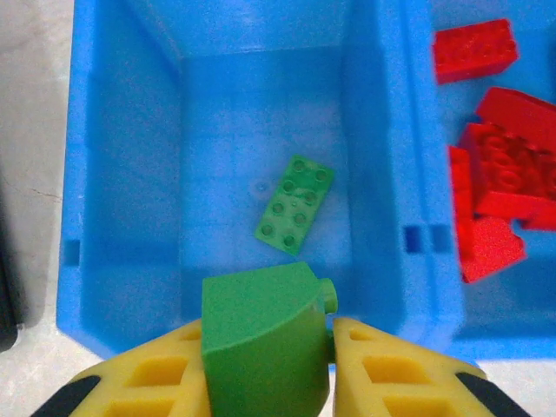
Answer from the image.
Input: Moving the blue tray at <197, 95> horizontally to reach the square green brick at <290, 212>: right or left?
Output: right
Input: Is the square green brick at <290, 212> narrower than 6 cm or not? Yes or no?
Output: Yes.
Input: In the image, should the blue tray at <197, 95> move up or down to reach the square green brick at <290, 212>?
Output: down
